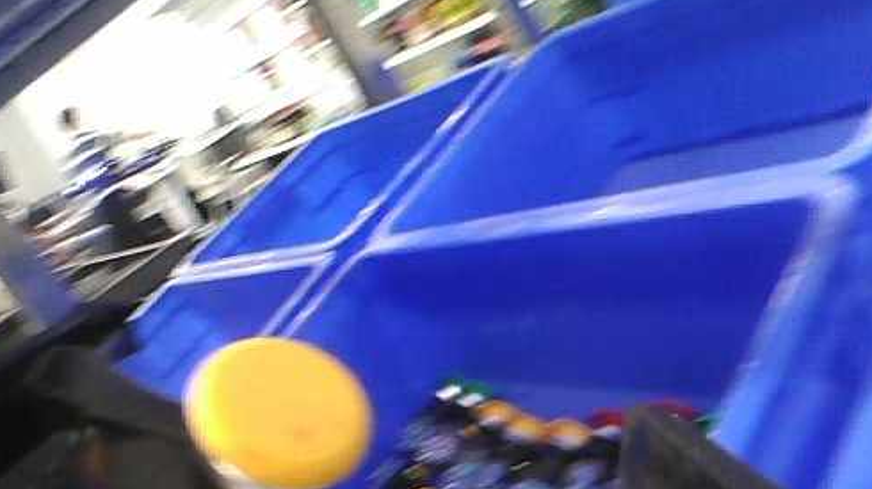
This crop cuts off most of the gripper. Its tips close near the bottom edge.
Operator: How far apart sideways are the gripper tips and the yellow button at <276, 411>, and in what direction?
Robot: left: 1.7 cm
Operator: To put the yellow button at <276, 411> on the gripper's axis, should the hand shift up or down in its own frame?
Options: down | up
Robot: down
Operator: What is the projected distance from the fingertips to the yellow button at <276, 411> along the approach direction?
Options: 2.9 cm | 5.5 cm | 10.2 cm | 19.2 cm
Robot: 5.5 cm
